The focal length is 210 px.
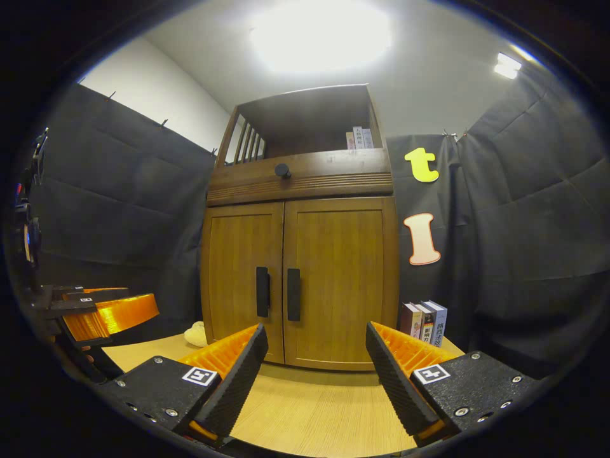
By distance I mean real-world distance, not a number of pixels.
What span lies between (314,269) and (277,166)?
1.023ft

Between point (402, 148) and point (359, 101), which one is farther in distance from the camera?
point (402, 148)

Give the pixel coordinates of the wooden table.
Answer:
(315, 414)

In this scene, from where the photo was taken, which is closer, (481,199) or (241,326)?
(241,326)

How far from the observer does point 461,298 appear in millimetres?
731

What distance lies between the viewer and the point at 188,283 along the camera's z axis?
1161 millimetres

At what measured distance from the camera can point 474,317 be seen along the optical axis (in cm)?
62.8

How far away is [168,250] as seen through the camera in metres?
1.07

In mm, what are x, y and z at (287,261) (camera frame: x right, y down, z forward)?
(-44, 90, 496)

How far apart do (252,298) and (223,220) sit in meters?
0.27

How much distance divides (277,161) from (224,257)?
1.137 feet

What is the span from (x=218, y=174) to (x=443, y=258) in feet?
3.49

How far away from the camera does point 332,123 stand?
2.681 feet

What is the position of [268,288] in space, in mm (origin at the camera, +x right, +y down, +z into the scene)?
(-91, 164, 473)

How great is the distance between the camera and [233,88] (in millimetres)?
1610

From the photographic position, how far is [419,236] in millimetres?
916

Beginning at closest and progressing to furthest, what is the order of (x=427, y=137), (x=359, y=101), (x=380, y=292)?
(x=380, y=292), (x=359, y=101), (x=427, y=137)

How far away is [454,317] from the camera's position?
73.7 centimetres
